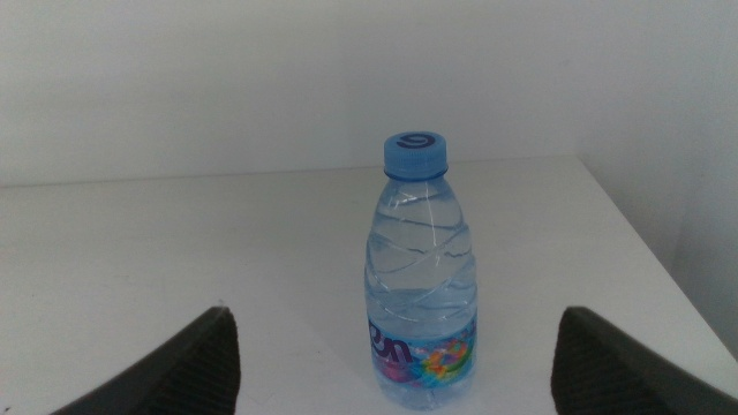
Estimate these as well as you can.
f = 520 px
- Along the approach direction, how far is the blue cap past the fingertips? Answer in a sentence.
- The forward distance from the fingertips along the gripper's axis to the blue cap is 14.2 centimetres.
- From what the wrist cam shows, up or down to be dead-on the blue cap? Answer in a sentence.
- In the wrist camera frame, the gripper points at the blue cap by going up.
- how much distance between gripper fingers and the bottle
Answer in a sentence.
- The straight-line distance between the gripper tips and the bottle is 15.0 centimetres.
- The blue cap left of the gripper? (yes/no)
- No
